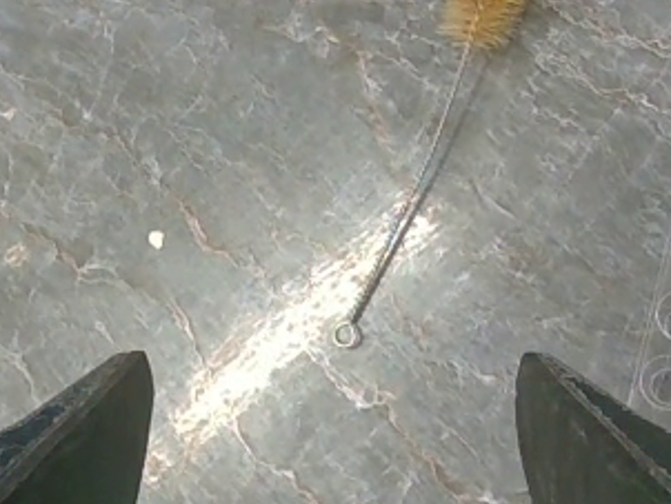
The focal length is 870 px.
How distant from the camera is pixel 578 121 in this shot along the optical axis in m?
0.29

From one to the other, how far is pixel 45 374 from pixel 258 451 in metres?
0.10

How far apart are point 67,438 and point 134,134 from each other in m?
0.26

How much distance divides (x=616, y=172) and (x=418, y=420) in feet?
0.34

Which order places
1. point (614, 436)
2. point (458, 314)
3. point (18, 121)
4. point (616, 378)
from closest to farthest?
point (614, 436) → point (616, 378) → point (458, 314) → point (18, 121)

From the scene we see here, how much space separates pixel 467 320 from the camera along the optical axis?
0.29 meters

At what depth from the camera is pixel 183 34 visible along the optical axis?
0.35m

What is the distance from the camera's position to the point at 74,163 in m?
0.36

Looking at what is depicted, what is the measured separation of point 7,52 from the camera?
1.255 feet

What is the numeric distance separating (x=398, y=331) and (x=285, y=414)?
50 millimetres

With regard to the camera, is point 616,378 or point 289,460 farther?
point 289,460

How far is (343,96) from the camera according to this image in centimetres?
32.0

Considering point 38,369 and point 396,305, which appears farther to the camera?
point 38,369

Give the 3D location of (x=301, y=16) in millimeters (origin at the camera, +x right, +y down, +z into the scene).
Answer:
(-13, -90, 334)

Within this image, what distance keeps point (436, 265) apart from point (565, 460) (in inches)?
7.00

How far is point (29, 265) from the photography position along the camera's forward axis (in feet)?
1.17

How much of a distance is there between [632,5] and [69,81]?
0.23m

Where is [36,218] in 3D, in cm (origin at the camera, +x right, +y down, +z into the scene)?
(-12.3, -1.4, 35.8)

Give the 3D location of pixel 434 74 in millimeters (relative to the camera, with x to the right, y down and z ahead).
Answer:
(35, -63, 309)

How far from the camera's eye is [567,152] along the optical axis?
28.7 centimetres

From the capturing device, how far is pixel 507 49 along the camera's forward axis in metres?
0.30

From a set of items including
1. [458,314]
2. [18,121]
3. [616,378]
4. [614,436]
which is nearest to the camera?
[614,436]

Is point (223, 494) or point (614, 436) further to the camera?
point (223, 494)
